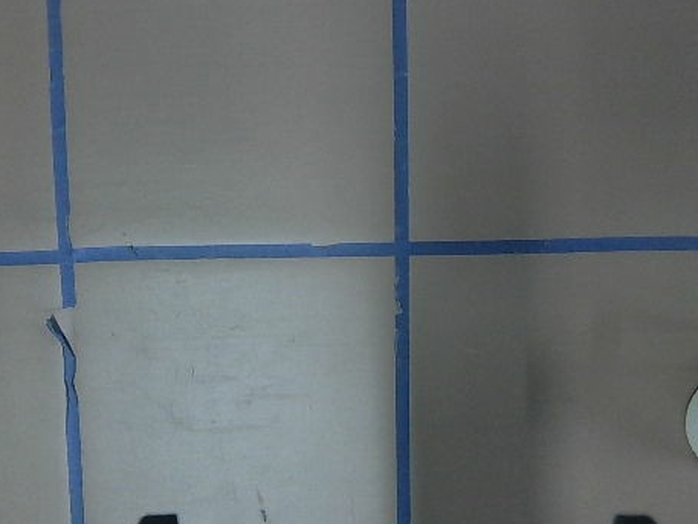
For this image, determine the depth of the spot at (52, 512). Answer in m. That's 0.515 metres.
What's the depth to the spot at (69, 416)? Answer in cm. Somewhere near 51.0 centimetres.
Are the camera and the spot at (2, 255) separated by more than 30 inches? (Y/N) N
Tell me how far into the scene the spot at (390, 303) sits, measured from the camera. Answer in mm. 502 millimetres from the camera.
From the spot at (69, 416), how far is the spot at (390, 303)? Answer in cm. Estimated: 24.7 centimetres.
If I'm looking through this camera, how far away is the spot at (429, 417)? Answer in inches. 20.0 inches, roughly.
